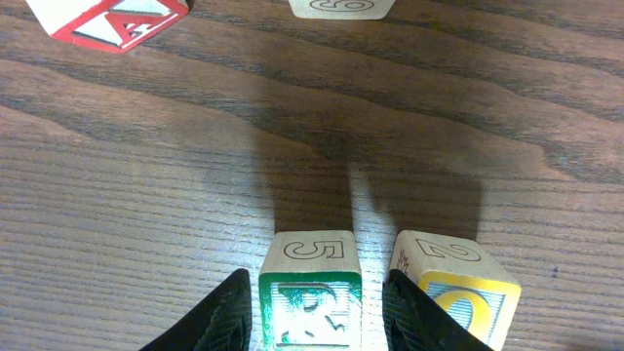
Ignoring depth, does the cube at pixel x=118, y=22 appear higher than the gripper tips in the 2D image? Yes.
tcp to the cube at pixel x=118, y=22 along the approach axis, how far 2.9 cm along the approach axis.
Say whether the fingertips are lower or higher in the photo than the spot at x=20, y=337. The fingertips are higher in the photo.
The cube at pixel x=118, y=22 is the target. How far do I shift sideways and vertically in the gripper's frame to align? Move the gripper 5.5 cm to the left and 7.2 cm up.
